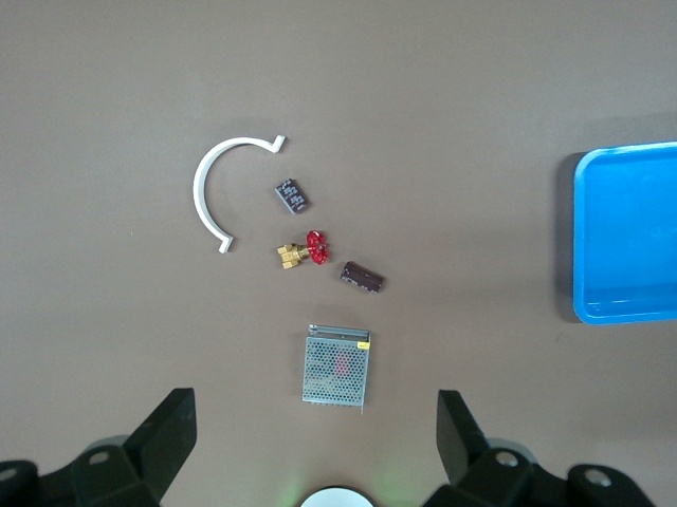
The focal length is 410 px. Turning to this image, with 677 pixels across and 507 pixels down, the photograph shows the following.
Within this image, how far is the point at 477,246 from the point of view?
0.637 meters

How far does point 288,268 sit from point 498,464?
0.567 metres

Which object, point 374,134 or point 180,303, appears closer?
point 374,134

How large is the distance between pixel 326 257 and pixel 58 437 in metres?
0.589

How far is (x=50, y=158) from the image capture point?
636mm

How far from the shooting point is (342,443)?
70.6 cm

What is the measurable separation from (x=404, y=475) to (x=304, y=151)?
1.888ft

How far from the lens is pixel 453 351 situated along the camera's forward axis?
2.196 feet

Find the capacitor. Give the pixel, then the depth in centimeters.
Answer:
(363, 278), 63.1 centimeters

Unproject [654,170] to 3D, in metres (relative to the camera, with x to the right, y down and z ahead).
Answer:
(0.465, -0.130, 0.605)

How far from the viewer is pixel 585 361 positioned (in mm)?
665

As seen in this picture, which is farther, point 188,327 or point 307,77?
point 188,327

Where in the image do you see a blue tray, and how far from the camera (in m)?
[580, 242], 0.596 m

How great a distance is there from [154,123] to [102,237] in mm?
203

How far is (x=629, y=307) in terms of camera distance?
0.626 meters

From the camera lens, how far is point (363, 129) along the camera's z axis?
61.2 cm

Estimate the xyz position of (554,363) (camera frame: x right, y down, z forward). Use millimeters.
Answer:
(349, 174, 667)

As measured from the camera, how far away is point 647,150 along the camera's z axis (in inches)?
22.60
